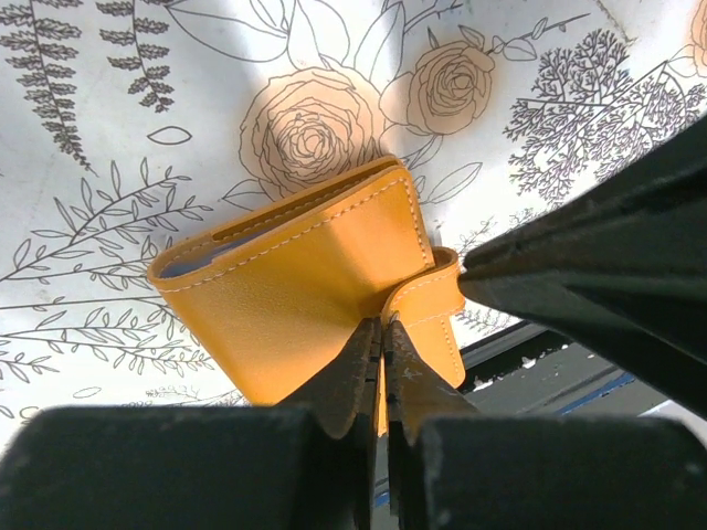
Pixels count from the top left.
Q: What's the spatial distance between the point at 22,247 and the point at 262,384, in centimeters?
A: ~7.4 cm.
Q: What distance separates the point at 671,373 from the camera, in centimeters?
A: ~10.4 cm.
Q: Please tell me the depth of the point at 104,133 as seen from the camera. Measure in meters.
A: ~0.113 m.
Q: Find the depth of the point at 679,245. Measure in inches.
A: ~2.8 in.
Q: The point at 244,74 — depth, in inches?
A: ~4.5 in.
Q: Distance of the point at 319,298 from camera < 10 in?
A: Yep.
